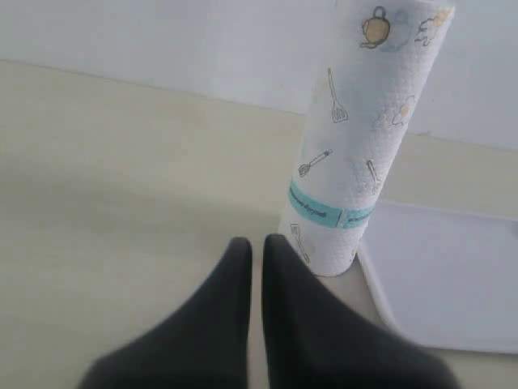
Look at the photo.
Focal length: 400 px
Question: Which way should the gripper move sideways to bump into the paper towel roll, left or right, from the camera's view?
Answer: right

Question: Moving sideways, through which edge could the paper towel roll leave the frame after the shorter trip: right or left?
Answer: right

